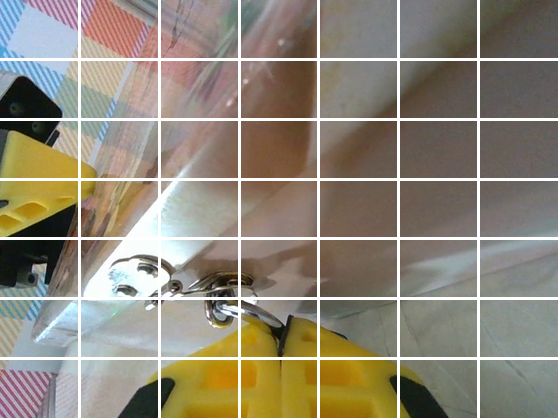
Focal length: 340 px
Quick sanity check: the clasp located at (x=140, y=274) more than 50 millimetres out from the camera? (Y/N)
Y
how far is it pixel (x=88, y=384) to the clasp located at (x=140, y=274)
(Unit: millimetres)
roughly 399 millimetres
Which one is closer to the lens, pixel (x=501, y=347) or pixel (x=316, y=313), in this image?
pixel (x=501, y=347)
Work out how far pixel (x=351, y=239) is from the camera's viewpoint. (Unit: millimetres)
roughly 79 millimetres
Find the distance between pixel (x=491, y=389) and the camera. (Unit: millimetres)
roughly 81 millimetres
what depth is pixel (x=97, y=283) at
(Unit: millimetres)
roughly 91 millimetres
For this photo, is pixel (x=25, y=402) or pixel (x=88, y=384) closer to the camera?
pixel (x=88, y=384)
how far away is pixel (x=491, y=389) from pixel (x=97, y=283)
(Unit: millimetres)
roughly 103 millimetres
